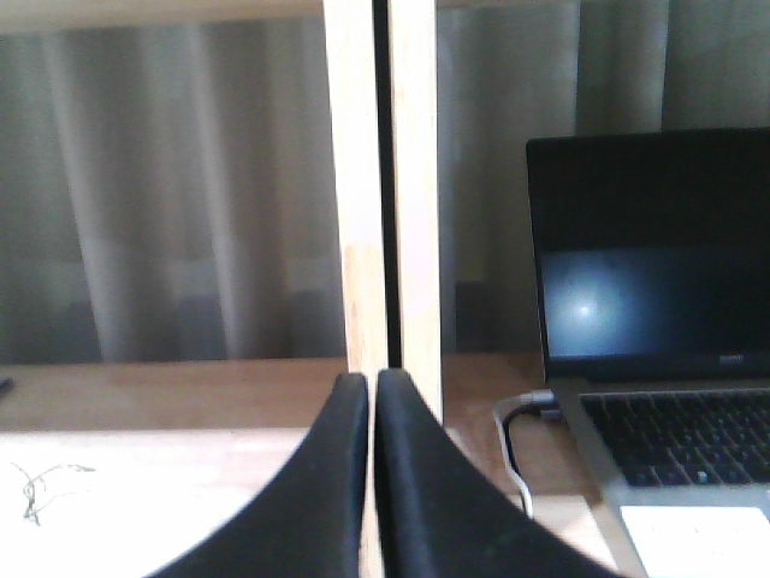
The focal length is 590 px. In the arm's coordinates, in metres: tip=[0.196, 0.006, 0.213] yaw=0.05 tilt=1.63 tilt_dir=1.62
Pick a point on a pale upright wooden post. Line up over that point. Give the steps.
Pale upright wooden post: at (361, 181)
Where the gripper would land: below the picture
Offset right in the picture: about 0.000 m
Offset up in the picture: about 0.146 m
Picture right, in the arm's axes = (cos(yaw), sin(yaw)) = (cos(0.05), sin(0.05)) = (0.999, 0.050)
Picture up, in the arm's axes = (-sin(yaw), cos(yaw)) = (-0.050, 0.999)
Move = offset right * picture right + offset up * picture up = 0.000 * (0.999, 0.050) + 0.146 * (-0.050, 0.999) = (-0.007, 0.146) m
Goal = tip + move = (0.196, 0.006) + (-0.007, 0.146) = (0.189, 0.152) m
Distance to move = sqrt((-0.007)^2 + 0.146^2) = 0.146 m
Lined up already (within 0.02 m)? 0.146 >= 0.02, so no
